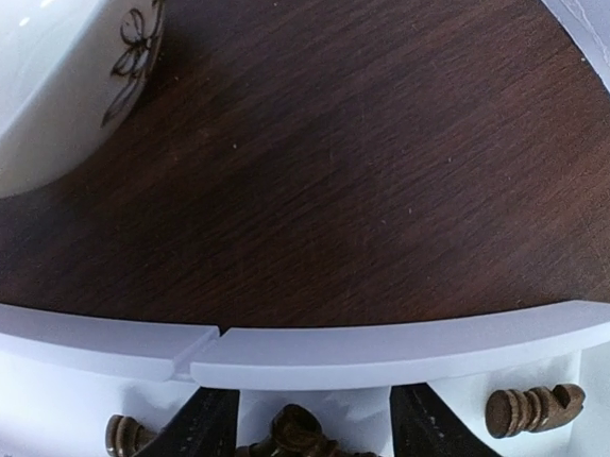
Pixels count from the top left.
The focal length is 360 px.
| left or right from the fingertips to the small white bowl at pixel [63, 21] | left |
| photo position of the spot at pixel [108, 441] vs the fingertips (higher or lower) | lower |
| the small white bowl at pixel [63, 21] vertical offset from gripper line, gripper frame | 10.9 centimeters up |
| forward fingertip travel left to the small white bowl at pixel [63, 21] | 6.9 centimeters |
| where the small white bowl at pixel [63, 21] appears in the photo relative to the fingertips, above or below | above |
